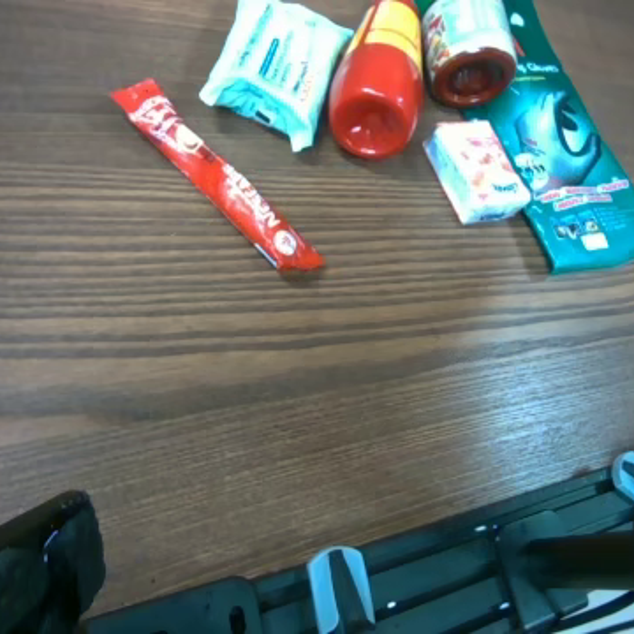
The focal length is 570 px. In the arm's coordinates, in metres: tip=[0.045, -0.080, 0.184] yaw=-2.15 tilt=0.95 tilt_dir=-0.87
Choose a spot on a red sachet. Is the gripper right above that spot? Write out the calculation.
Red sachet: at (224, 185)
Where the gripper would land: (207, 560)
Offset right in the image ≈ -0.020 m (measured in the arm's xy plane; from this camera angle, the point appears right of the landing spot)
Offset up in the image ≈ 0.200 m
Image right, in the arm's axes = (cos(yaw), sin(yaw)) = (cos(-2.15), sin(-2.15)) = (-0.547, -0.837)
Image up, in the arm's axes = (-sin(yaw), cos(yaw)) = (0.837, -0.547)
Move = offset right * image right + offset up * image up = -0.020 * (-0.547, -0.837) + 0.200 * (0.837, -0.547) = (0.178, -0.093) m
Goal = tip + move = (0.045, -0.080) + (0.178, -0.093) = (0.223, -0.173) m
Length of the move = sqrt(0.178^2 + (-0.093)^2) = 0.201 m
Lined up (within 0.02 m)? 0.201 >= 0.02, so no
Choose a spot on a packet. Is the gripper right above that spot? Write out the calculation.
Packet: at (272, 73)
Where the gripper would land: (207, 560)
Offset right in the image ≈ -0.003 m
Offset up in the image ≈ 0.279 m
Image right, in the arm's axes = (cos(yaw), sin(yaw)) = (cos(-2.15), sin(-2.15)) = (-0.547, -0.837)
Image up, in the arm's axes = (-sin(yaw), cos(yaw)) = (0.837, -0.547)
Move = offset right * image right + offset up * image up = -0.003 * (-0.547, -0.837) + 0.279 * (0.837, -0.547) = (0.235, -0.150) m
Goal = tip + move = (0.045, -0.080) + (0.235, -0.150) = (0.280, -0.230) m
Length of the move = sqrt(0.235^2 + (-0.150)^2) = 0.279 m
Lined up (within 0.02 m)? 0.279 >= 0.02, so no
